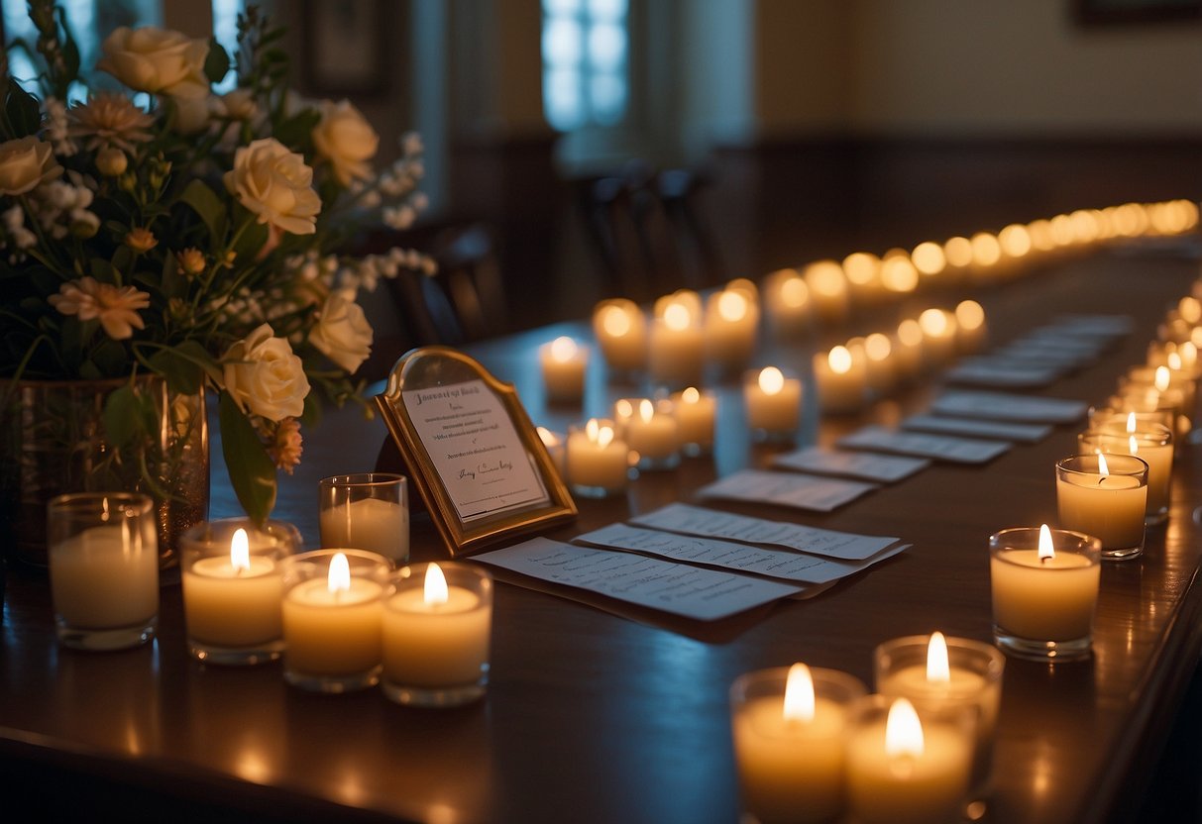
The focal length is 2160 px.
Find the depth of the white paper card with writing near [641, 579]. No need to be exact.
1.23 m
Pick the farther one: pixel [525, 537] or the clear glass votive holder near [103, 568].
pixel [525, 537]
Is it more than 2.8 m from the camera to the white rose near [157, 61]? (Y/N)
N
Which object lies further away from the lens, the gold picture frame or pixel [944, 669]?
the gold picture frame
